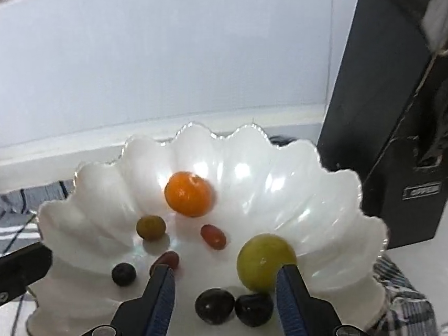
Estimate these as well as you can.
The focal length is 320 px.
1. With the gripper opened to 3 centimeters, will the small orange fruit at <189, 195> fit between the fingers?
no
2. Measure the straight-line distance from the black knife block at <379, 124> to the small orange fruit at <189, 195>.
roughly 18.5 centimeters
3. I need the actual distance from the blueberry at <213, 306> to the green fruit at <262, 256>, not the on-screen one.
approx 5.2 centimeters
4. Is the black knife block nearer the camera than the small orange fruit at <189, 195>, or is it the reverse?
The black knife block is nearer.
